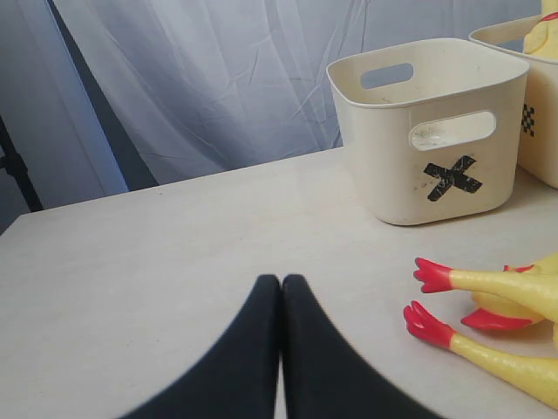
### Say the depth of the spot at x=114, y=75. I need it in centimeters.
approximately 86.3 centimeters

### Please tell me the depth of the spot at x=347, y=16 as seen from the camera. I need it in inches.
approximately 28.8 inches

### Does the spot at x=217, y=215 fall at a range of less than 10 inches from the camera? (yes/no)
no

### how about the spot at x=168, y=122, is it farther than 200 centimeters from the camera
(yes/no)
no

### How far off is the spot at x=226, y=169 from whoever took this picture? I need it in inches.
approximately 36.9 inches

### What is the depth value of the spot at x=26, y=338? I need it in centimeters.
approximately 43.7 centimeters

